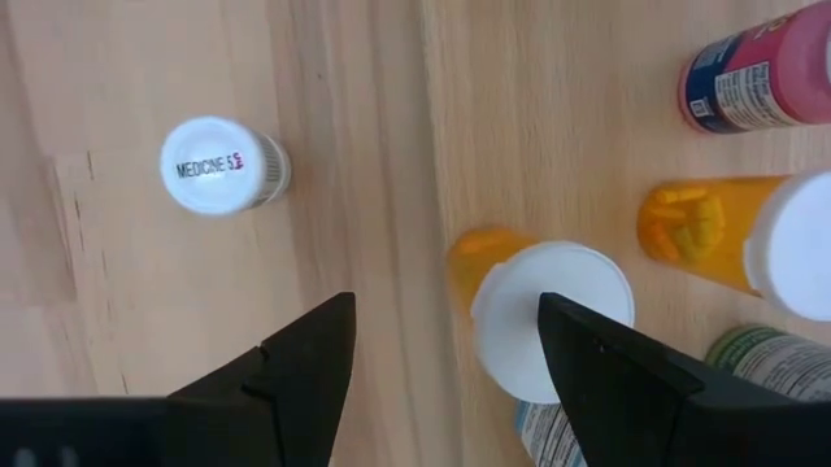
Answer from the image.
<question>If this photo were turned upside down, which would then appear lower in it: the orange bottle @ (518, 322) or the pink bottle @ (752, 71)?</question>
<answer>The pink bottle</answer>
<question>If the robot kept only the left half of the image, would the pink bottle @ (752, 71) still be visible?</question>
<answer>No</answer>
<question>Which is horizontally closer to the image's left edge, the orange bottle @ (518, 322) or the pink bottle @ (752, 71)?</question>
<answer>The orange bottle</answer>
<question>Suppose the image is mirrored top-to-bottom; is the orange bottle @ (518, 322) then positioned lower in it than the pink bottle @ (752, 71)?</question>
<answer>No</answer>
